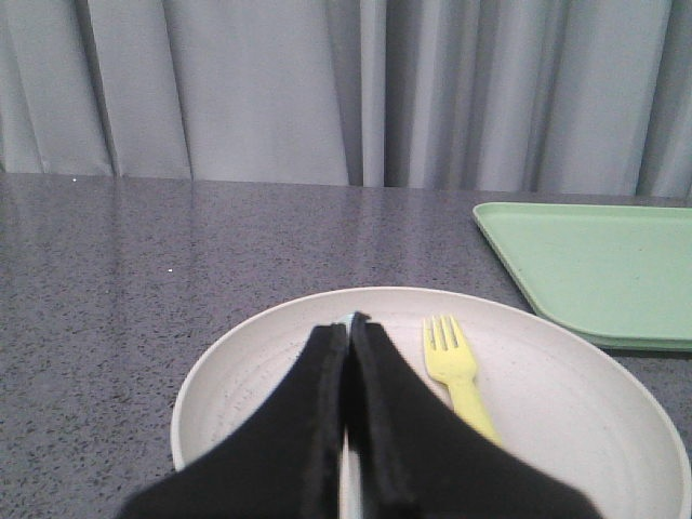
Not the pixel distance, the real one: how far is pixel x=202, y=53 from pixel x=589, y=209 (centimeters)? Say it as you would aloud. forty-five centimetres
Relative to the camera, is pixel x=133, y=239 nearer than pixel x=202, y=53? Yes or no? yes
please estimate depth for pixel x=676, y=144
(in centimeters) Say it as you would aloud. sixty-four centimetres
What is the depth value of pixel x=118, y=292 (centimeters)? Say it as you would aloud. thirty-six centimetres
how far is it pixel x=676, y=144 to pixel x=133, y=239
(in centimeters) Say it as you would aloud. sixty-two centimetres
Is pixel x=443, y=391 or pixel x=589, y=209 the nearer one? pixel x=443, y=391
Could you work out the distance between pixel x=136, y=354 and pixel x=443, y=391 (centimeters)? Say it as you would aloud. seventeen centimetres
